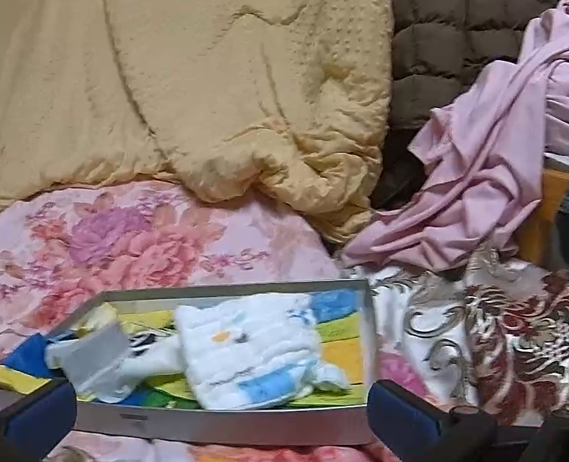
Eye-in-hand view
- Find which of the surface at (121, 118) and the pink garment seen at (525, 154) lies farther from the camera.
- the surface at (121, 118)
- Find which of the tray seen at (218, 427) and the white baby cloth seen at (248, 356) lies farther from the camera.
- the white baby cloth
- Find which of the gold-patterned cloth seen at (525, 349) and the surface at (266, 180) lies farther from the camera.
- the surface at (266, 180)
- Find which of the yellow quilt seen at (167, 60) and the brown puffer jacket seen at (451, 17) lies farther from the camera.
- the yellow quilt
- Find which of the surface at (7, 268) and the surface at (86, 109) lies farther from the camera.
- the surface at (86, 109)
